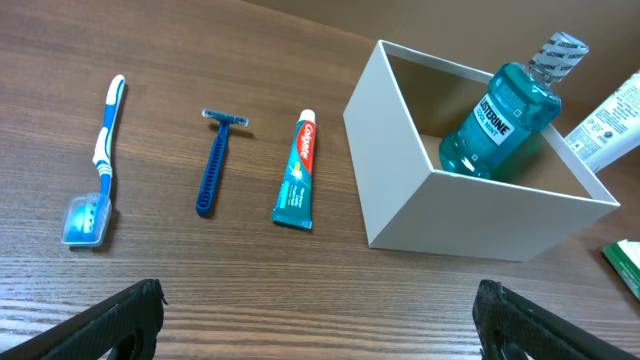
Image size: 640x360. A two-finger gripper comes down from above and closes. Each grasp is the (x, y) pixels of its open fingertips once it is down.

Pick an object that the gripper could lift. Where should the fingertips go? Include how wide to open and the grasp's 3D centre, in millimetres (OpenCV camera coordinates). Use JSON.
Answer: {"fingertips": [[275, 159], [319, 169]], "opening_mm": 44, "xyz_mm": [-23, -16, 317]}

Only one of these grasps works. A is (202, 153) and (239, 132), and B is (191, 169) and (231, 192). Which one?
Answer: B

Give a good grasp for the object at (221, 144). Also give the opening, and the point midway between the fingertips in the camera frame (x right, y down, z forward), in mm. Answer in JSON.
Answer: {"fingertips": [[195, 160], [233, 167]], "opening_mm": 33, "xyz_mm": [-94, -15, 289]}

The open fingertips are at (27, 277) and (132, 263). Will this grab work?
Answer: No

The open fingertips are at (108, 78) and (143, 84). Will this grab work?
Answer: No

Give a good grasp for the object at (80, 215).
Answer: [[83, 147], [126, 150]]

